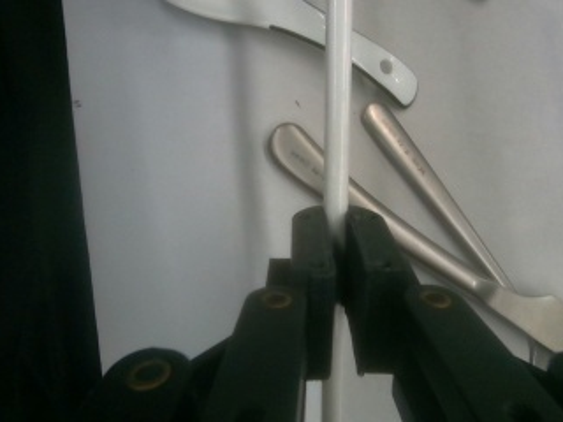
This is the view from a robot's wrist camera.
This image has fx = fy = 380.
camera-to-point 277,181 distance ... 15.8 cm
lens-to-point 516,27 distance ... 18.1 cm
camera depth of point 257,102 ... 16.0 cm
depth reading for point 71,97 ... 15.0 cm
distance from camera to point 178,222 ... 15.1 cm
point 7,375 observed depth ... 17.2 cm
